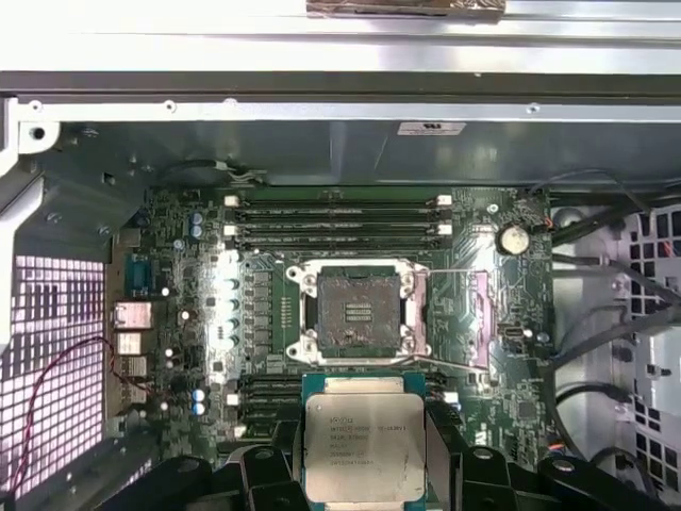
Input: Relative to the camera, is the cpu at 362,441 nearer than the empty socket at 356,311?
Output: yes
Input: Relative to the camera, is pixel 549,88 nearer than pixel 488,460?
Output: no
Input: Relative to the camera, is pixel 541,79 nearer than pixel 267,268?
Output: yes
Input: What distance is pixel 166,32 from the camera at in centimetres? Just the number.
Output: 33.2
Input: Checking: how far is pixel 487,46 from the cpu at 362,441 in centimetres? Just the number.
Output: 32.7
